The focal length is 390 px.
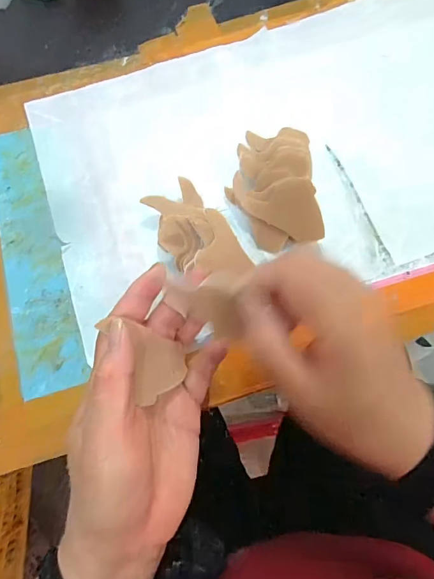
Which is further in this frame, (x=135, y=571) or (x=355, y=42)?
(x=355, y=42)

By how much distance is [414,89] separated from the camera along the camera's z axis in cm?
37.4

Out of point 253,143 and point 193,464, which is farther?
point 253,143

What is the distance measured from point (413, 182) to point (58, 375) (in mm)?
346

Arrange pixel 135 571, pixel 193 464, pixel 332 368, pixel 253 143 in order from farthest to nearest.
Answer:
1. pixel 253 143
2. pixel 193 464
3. pixel 135 571
4. pixel 332 368

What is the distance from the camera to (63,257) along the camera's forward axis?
1.090 ft

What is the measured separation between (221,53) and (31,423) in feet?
1.235

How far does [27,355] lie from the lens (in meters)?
0.314

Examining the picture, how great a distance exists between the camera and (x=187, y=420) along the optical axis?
0.870 feet

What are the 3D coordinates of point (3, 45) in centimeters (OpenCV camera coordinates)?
(-23.4, -26.8, 39.6)

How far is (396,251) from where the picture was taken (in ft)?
1.103

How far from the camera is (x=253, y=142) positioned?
34.8 cm

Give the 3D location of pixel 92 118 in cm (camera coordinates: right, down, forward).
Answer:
(-12.2, -16.7, 36.4)

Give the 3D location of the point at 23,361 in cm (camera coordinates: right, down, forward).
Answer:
(-15.6, 5.8, 31.3)

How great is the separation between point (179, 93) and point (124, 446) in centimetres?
32.0

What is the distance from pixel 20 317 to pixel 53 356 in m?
0.044

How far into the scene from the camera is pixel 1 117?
360 mm

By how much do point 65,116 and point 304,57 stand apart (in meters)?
0.245

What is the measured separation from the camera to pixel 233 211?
0.342 metres

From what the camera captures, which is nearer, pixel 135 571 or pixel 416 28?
pixel 135 571

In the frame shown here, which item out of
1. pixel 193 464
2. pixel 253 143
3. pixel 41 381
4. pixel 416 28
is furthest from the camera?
pixel 416 28

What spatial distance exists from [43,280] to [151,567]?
8.64 inches

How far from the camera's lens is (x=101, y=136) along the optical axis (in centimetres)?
36.0
